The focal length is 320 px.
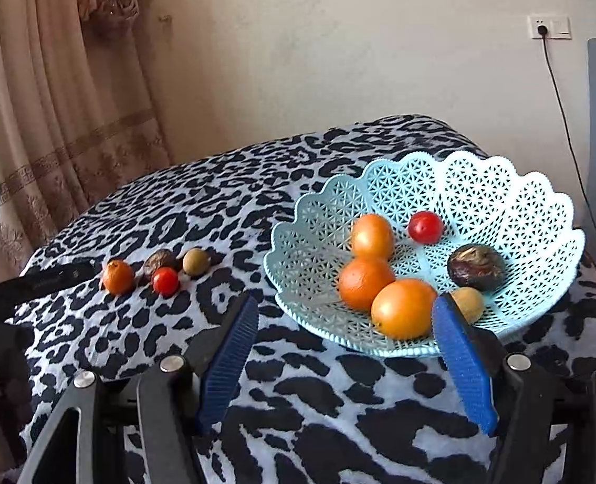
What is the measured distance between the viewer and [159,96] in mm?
1165

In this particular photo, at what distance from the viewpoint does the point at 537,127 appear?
0.858 meters

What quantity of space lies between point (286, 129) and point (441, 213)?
0.945m

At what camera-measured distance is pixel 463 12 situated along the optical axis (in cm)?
73.8

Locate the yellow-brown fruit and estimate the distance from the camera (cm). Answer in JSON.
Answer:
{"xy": [470, 301], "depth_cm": 16.9}

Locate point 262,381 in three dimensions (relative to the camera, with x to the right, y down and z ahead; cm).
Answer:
(-2.5, 9.1, 19.6)

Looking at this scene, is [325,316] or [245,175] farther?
[245,175]

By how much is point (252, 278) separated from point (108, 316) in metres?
0.171

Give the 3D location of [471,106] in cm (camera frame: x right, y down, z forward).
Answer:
(57.3, -45.2, 90.2)

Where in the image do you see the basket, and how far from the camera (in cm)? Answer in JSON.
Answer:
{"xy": [530, 209], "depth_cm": 20.1}

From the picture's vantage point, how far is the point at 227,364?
0.089 meters

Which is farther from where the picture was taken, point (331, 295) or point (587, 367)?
point (331, 295)

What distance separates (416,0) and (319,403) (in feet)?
3.602

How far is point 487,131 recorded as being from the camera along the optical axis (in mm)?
928

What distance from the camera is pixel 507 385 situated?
6.3cm

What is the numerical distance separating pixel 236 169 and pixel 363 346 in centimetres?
46.4

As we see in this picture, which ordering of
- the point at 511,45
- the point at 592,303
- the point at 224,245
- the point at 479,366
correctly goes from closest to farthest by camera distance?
the point at 479,366 → the point at 592,303 → the point at 224,245 → the point at 511,45

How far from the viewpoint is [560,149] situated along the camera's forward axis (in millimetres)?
866

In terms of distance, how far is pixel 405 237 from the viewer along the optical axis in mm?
276
